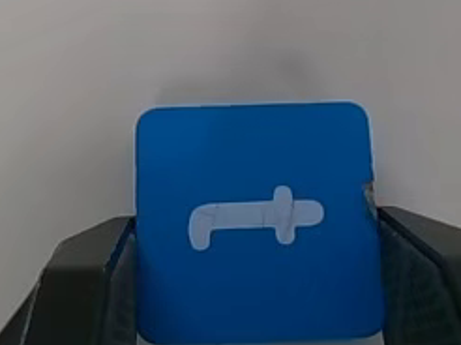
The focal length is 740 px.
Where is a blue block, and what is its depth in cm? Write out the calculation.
Location: (253, 195)
Opposite edges: (253, 105), (262, 341)
Size in the image = sqrt((262 - 253)^2 + (341 - 105)^2) = 236 px
Real size: about 3.0 cm
Distance from the camera = focal length * real size / size in the image = 740 * 3.0 / 236 = 9.4 cm
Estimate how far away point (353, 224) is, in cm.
9.4
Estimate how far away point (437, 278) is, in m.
0.07
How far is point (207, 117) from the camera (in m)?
0.10
